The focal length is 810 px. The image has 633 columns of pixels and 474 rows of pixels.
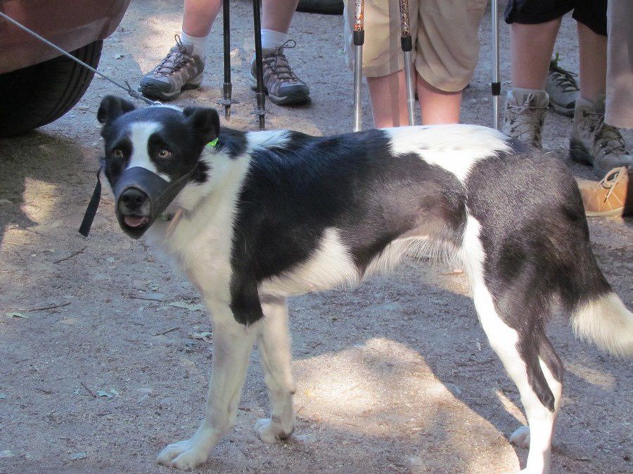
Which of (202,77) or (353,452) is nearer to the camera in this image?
(353,452)

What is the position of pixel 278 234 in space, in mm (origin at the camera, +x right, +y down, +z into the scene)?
(-131, -7, 2746)

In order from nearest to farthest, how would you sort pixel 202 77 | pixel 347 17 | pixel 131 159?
pixel 131 159 < pixel 347 17 < pixel 202 77

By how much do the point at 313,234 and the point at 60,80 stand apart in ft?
9.64

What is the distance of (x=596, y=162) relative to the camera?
5340 mm

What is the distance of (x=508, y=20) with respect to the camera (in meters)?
5.18

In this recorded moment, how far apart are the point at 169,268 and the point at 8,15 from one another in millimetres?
1513

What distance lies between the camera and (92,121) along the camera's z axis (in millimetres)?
5918

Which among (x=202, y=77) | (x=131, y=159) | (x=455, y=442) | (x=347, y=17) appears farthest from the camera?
(x=202, y=77)

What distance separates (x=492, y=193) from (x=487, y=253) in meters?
0.20

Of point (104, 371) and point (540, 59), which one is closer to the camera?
point (104, 371)

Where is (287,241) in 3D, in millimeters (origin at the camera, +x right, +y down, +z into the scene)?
(-100, 14, 2754)

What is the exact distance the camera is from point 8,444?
2869 mm

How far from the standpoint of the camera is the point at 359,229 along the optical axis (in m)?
2.74

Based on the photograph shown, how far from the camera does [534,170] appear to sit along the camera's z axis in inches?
105

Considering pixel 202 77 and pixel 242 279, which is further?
pixel 202 77

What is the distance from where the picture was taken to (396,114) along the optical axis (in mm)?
4602

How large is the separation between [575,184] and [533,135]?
2.58 meters

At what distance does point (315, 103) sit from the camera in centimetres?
659

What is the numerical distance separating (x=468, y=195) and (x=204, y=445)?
126 cm

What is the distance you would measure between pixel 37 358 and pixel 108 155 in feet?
4.10

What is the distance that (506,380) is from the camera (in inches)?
134

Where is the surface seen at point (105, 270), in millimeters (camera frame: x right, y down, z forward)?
(-1105, 173, 4215)
